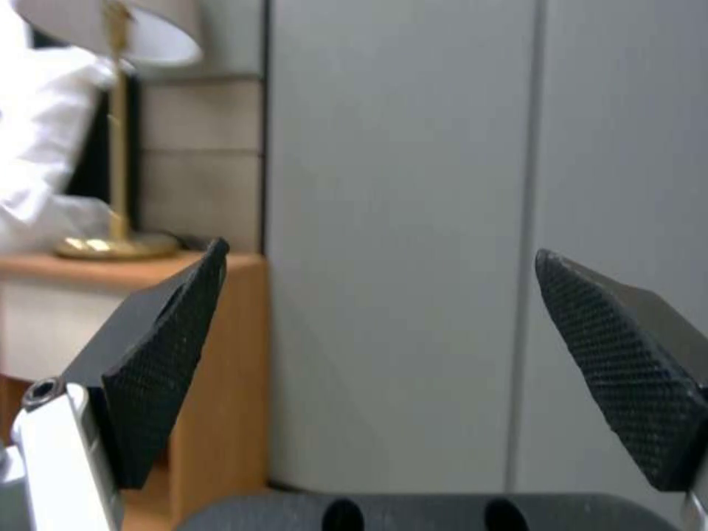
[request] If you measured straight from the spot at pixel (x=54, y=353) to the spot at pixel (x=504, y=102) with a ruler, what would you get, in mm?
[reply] 861 millimeters.
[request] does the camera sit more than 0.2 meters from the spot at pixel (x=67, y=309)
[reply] Yes.
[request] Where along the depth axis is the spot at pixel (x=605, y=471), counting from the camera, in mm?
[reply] 671 millimeters.
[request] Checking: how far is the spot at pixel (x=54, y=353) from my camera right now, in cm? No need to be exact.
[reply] 59 centimeters.
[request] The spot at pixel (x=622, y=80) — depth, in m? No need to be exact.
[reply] 0.62 meters.
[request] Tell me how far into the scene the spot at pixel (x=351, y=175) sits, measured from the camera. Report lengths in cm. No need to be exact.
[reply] 77 centimeters.
